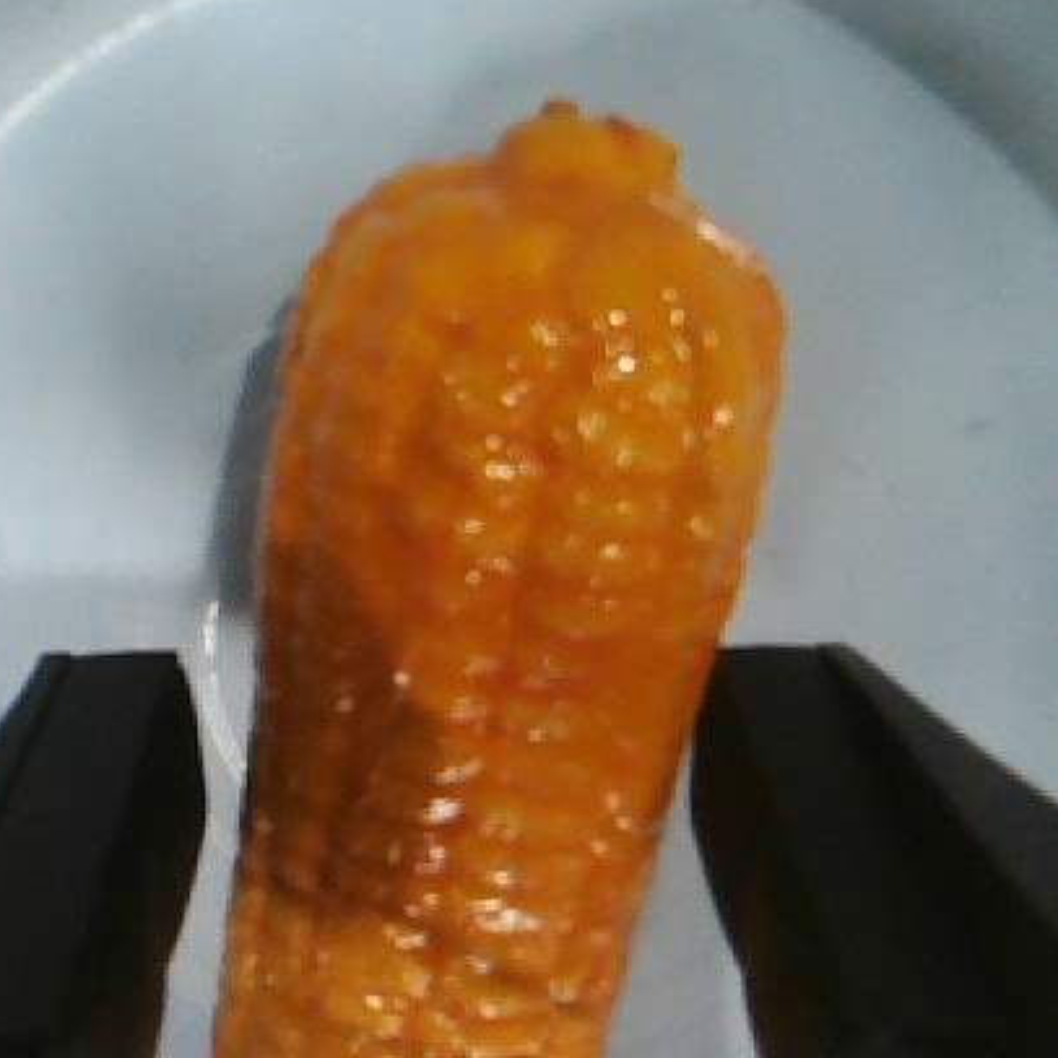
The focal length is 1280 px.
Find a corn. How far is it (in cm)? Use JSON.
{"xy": [518, 453], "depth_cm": 9.4}
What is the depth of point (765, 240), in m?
0.131
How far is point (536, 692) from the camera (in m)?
0.098
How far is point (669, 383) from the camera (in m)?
0.095
